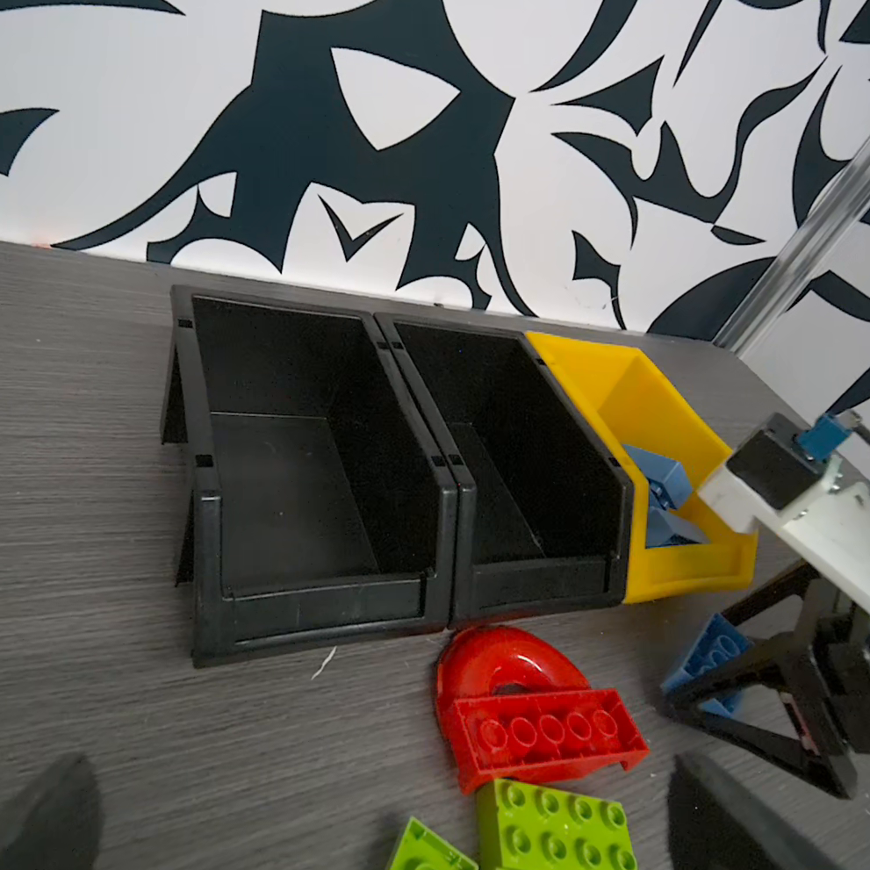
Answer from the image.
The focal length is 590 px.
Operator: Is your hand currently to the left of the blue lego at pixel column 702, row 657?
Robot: yes
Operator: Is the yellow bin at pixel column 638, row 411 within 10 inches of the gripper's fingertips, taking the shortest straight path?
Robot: no
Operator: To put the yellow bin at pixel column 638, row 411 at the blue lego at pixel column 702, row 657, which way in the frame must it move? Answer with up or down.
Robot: down
